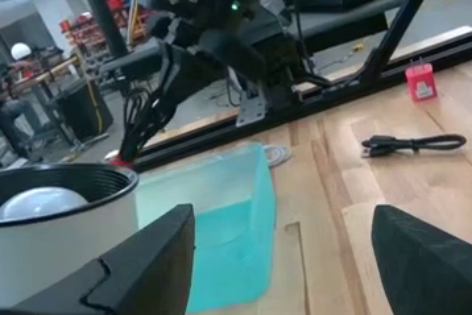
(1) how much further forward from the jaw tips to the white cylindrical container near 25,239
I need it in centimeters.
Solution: 7.7 centimeters along the approach axis.
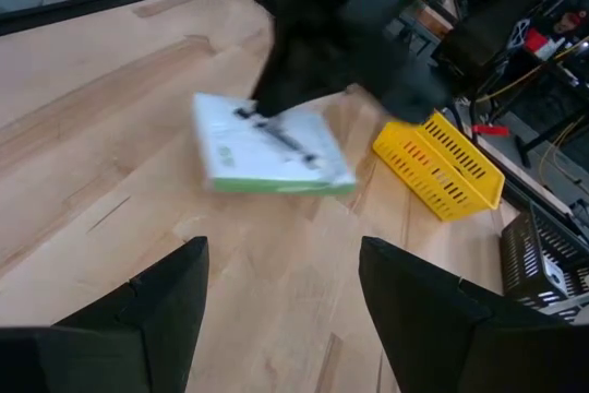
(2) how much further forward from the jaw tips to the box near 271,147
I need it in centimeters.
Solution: 12.8 centimeters along the approach axis.
